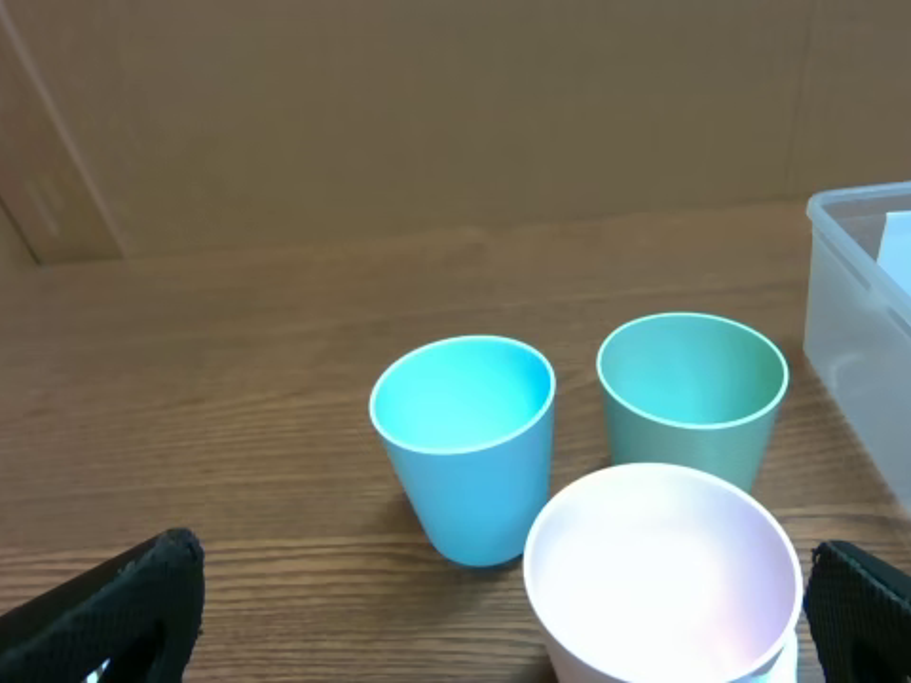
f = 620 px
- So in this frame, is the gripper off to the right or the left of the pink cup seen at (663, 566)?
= left
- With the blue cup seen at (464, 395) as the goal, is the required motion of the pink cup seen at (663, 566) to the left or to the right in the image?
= left
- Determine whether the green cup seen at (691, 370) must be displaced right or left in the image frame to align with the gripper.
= left
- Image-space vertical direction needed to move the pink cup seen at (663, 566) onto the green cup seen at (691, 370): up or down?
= up
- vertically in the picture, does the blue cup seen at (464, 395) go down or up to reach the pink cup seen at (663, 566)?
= down
